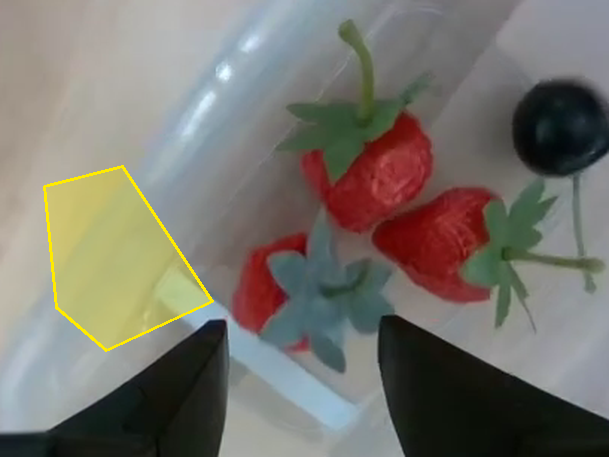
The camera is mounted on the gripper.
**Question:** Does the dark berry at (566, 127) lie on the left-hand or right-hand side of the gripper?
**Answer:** right

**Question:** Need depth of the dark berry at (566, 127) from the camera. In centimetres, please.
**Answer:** ~11.9 centimetres

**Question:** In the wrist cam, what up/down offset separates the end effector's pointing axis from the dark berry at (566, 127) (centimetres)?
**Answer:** 4.5 centimetres up

